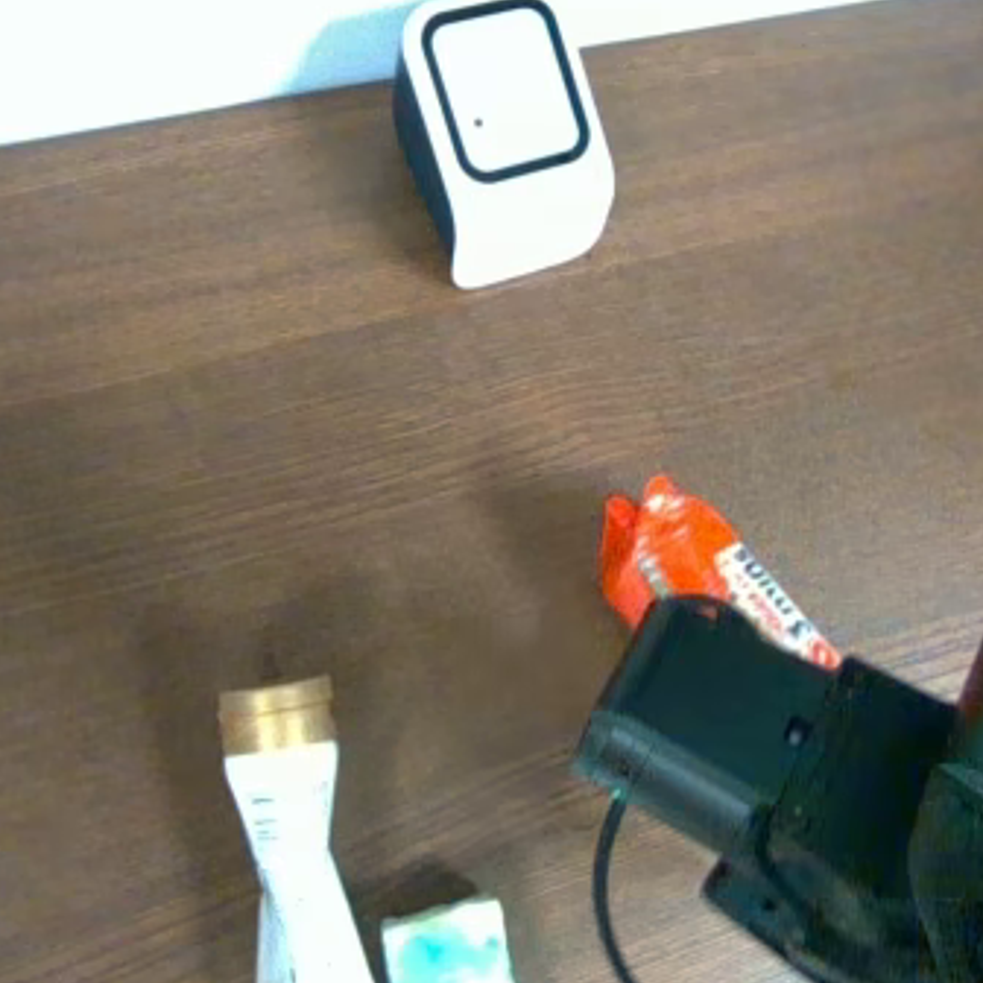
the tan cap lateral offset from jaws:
left: 7.2 cm
